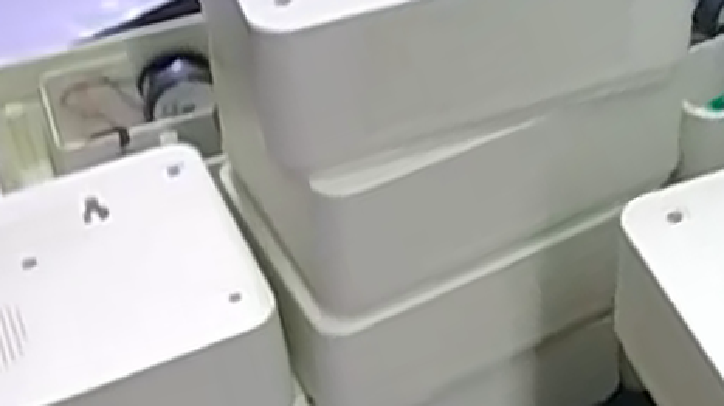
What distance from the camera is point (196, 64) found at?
0.542 metres

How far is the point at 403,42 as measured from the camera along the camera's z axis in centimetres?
32.7

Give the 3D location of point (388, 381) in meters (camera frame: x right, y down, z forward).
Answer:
(0.009, 0.062, 0.415)

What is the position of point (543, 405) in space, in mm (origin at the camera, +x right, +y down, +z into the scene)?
(71, 79, 465)

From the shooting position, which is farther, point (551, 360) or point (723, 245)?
point (551, 360)

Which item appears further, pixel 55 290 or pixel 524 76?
pixel 55 290

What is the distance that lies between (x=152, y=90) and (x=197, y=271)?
0.159 metres

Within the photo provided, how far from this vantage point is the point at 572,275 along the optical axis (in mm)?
422

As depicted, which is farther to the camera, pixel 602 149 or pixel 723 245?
pixel 602 149

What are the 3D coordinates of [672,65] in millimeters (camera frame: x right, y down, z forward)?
(99, -44, 370)

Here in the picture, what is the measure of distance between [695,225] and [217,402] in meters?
0.170

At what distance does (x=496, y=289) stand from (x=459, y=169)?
0.060m

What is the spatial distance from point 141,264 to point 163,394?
0.165ft

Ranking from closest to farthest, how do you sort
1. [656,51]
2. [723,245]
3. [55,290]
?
[723,245], [656,51], [55,290]

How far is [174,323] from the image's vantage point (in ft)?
1.283

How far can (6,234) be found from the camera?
1.393ft

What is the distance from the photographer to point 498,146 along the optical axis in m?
0.366

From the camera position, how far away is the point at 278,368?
1.334 ft

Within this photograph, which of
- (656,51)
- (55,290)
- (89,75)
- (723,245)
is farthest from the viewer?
(89,75)

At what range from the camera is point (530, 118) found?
36.3 centimetres

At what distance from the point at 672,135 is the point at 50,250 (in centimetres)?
21.9

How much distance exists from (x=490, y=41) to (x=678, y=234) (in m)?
0.077

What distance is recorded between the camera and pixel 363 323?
15.17 inches
